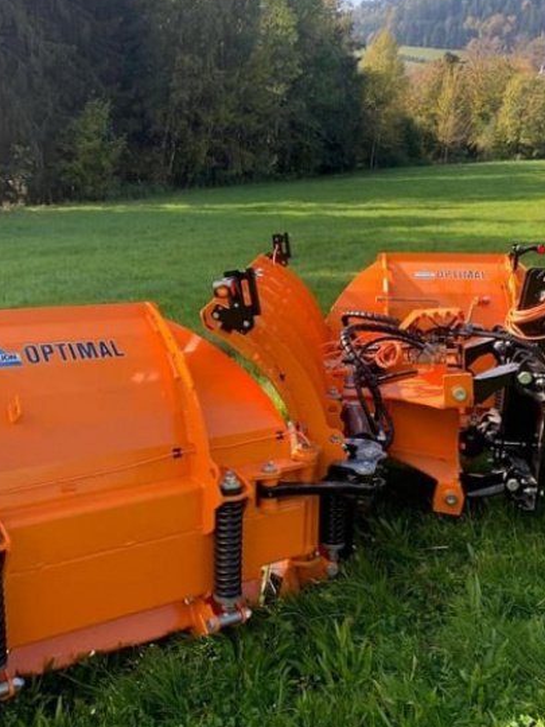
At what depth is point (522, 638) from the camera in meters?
2.99

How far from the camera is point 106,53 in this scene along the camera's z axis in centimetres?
3555

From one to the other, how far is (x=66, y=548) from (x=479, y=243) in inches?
524

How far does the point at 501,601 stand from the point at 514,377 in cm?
90

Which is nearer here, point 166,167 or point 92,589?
point 92,589

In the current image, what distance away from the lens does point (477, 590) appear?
10.9ft

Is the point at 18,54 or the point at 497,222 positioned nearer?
the point at 497,222

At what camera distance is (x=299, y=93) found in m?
47.9

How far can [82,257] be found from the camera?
14.0m

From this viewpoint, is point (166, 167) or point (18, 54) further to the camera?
point (166, 167)

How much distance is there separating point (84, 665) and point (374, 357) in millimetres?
2102

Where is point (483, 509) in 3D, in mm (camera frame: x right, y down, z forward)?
(998, 692, 3984)

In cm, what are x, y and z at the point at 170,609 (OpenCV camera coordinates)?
(-37, 89, 300)

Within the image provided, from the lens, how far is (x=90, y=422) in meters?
2.89

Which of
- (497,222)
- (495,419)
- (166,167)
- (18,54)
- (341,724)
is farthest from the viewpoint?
(166,167)

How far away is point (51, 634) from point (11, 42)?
103ft

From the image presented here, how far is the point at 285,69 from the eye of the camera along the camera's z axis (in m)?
44.6

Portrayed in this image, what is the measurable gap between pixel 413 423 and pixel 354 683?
1276mm

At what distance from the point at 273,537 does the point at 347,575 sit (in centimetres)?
46

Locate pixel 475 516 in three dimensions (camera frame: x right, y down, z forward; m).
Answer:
(0.95, 0.72, 3.95)

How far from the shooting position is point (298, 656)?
9.80 ft

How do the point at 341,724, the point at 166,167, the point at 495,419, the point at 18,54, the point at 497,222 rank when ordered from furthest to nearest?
the point at 166,167 → the point at 18,54 → the point at 497,222 → the point at 495,419 → the point at 341,724

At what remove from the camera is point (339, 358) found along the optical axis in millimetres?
4368
